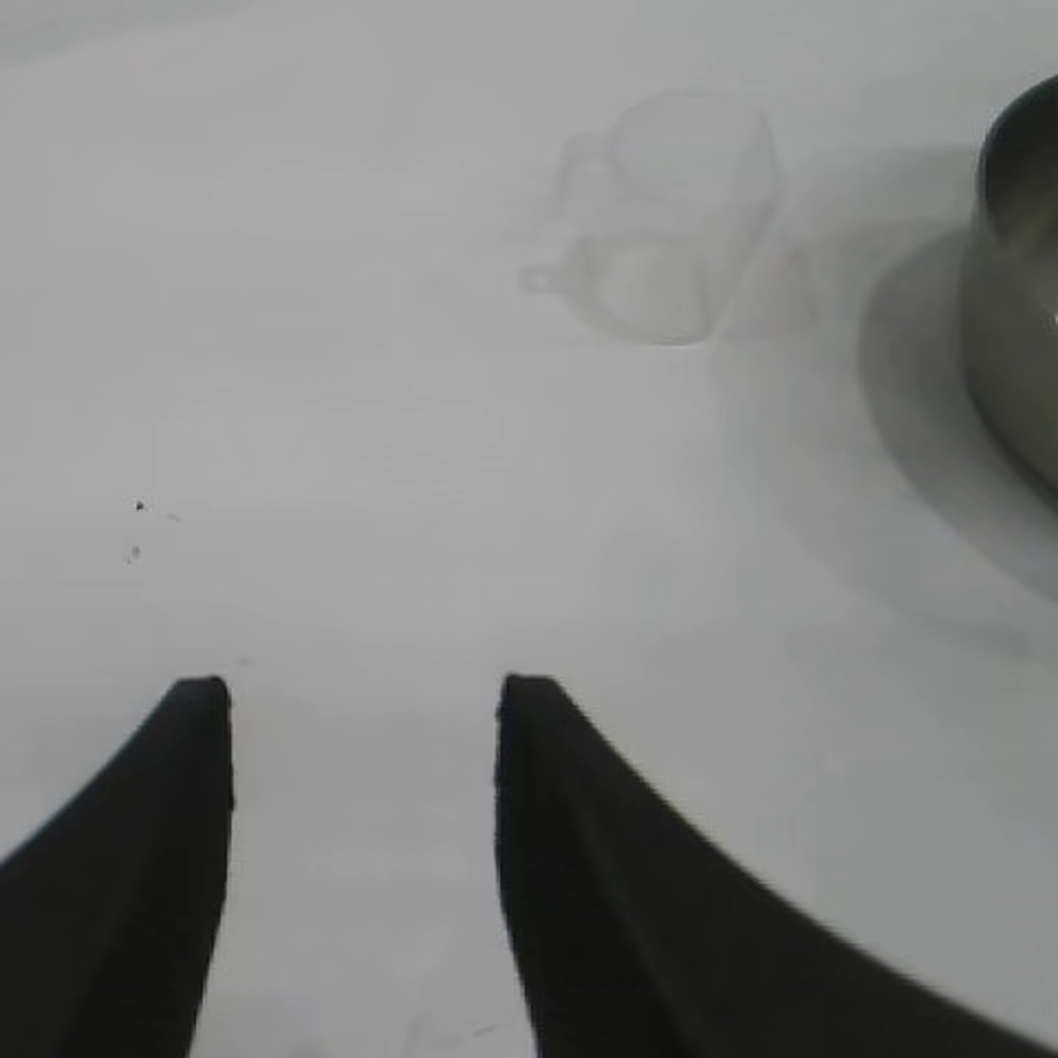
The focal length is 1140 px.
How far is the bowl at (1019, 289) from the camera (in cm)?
41.5
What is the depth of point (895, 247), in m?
0.498
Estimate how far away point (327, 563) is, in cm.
42.5
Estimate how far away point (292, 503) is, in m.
0.438
